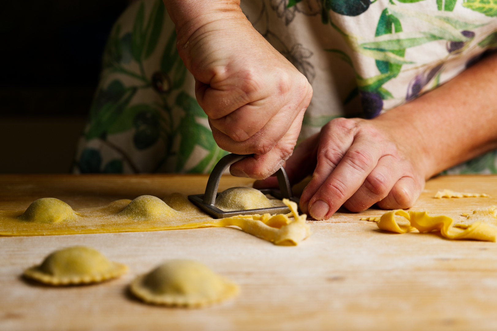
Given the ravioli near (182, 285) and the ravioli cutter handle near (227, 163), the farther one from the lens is the ravioli cutter handle.
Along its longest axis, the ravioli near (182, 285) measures 5.7 centimetres.
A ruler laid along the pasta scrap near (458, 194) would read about 4.6 centimetres.
